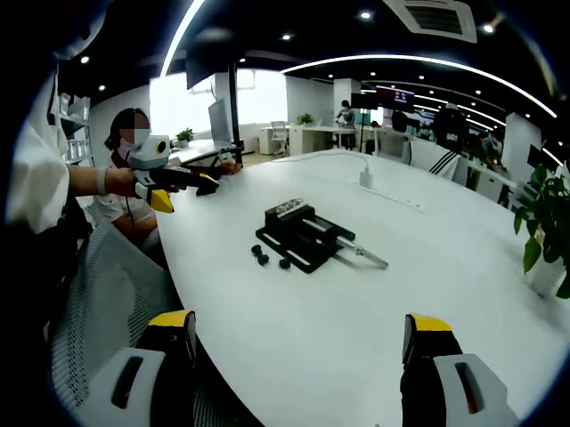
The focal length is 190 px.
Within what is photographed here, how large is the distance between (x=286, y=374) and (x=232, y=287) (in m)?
0.15

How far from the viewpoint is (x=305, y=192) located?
0.55m

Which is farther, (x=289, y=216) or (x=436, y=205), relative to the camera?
(x=436, y=205)

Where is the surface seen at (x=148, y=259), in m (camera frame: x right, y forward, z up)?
(-0.259, 0.256, -0.060)

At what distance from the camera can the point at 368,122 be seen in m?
3.45

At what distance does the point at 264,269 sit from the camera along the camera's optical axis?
0.29 meters

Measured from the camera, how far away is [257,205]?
48.8cm

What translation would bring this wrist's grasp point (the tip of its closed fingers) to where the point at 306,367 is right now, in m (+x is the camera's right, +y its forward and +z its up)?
(0.009, 0.033, -0.090)

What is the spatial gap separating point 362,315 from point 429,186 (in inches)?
26.77

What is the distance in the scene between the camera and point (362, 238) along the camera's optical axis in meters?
0.35

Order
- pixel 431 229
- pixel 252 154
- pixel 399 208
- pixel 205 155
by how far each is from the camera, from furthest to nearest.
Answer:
pixel 252 154 > pixel 205 155 > pixel 399 208 > pixel 431 229

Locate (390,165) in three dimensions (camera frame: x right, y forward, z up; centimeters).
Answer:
(51.5, 88.7, 32.6)

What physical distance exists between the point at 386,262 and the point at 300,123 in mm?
4467

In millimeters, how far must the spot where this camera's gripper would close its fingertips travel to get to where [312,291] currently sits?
132

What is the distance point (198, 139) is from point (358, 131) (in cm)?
355.7

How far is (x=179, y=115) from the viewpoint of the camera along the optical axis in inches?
117.63

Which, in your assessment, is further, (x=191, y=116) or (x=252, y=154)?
(x=252, y=154)

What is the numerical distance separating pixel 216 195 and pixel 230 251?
1.010ft

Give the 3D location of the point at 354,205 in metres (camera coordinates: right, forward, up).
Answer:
(0.157, 0.475, 0.053)

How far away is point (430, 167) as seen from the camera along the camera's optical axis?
902 millimetres

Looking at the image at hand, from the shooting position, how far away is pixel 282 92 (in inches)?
167.82

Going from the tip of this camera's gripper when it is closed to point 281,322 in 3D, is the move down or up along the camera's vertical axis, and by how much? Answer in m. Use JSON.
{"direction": "down", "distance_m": 0.058}

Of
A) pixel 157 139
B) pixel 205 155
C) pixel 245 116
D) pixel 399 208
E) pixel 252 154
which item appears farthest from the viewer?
pixel 252 154

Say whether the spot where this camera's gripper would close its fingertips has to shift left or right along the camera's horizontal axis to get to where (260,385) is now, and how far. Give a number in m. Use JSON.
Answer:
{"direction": "left", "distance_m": 0.039}

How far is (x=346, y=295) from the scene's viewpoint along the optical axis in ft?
0.79

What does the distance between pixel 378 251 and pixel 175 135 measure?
3.46m
